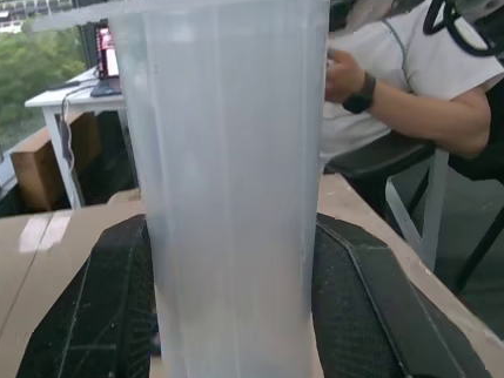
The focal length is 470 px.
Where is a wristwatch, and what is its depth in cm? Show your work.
Location: (357, 103)
Edge pixels: (351, 112), (375, 79)
Apparent span = √((375 - 351)² + (112 - 79)²) = 41 px
Real span ≈ 7.2 cm
Distance from the camera = focal length × real span / apparent span = 470 × 7.2 / 41 = 82.5 cm
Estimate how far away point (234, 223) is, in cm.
8.2
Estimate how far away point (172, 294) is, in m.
0.094
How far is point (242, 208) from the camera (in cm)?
8.1
